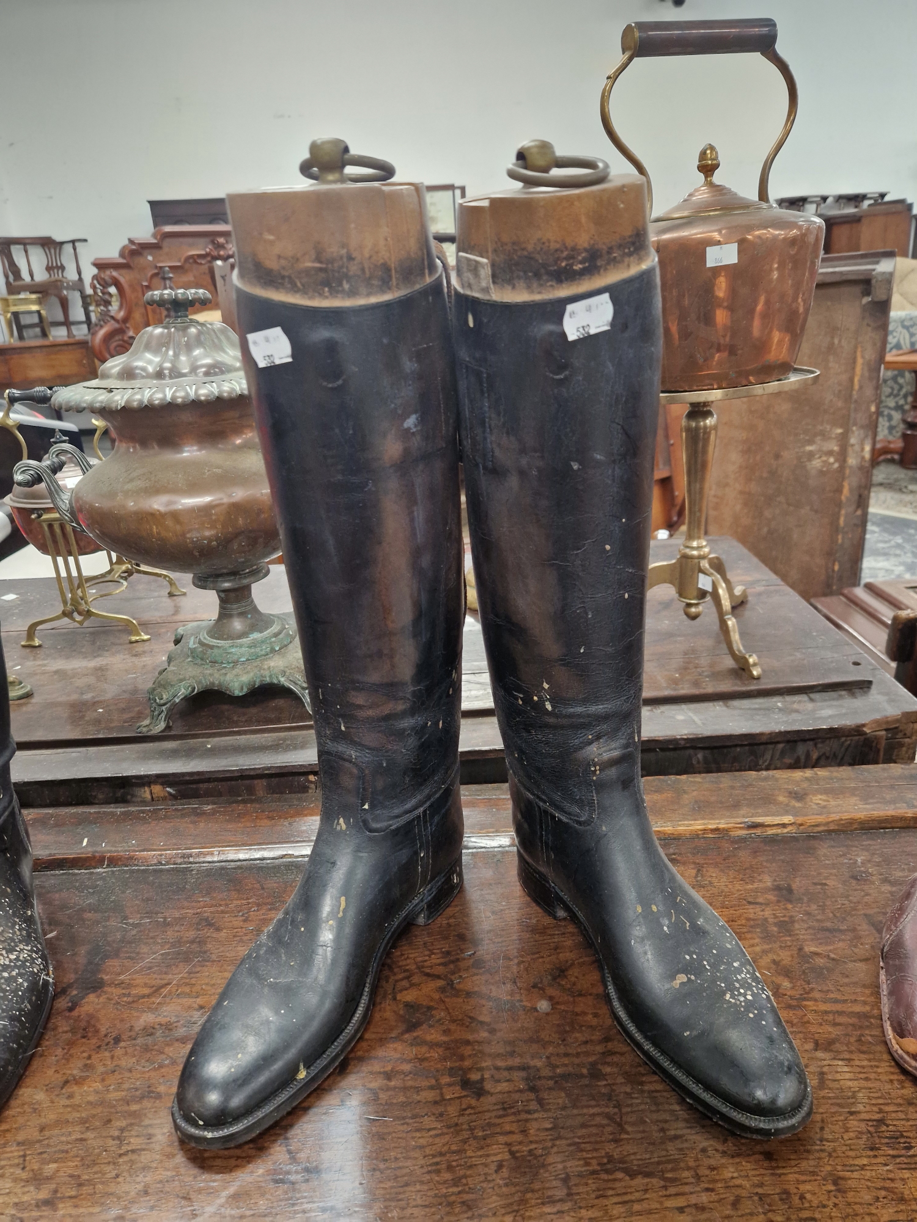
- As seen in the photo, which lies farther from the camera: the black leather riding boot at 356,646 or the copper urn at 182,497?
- the copper urn
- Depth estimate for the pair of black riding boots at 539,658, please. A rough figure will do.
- around 57 cm
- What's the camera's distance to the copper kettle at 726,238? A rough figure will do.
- around 79 cm
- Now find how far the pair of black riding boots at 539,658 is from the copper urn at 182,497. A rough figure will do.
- around 38 cm
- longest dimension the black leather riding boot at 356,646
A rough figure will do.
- around 50 cm
